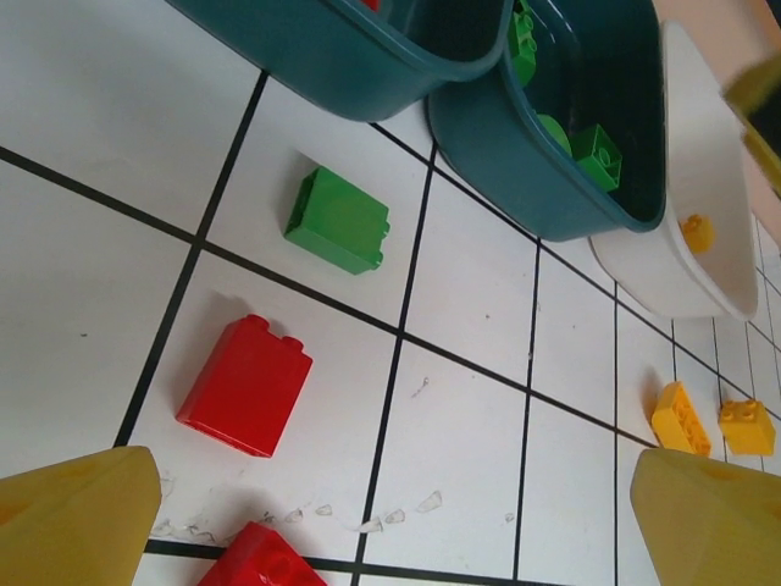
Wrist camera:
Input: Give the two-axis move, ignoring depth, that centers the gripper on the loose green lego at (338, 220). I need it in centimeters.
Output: left: 2.3, up: 1.1
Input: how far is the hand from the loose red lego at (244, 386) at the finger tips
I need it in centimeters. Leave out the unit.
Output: 8.5
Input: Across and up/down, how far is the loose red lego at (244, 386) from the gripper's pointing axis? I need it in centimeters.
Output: left: 5.0, down: 2.7
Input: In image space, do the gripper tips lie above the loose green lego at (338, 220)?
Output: no
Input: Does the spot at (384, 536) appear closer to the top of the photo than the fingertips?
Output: no
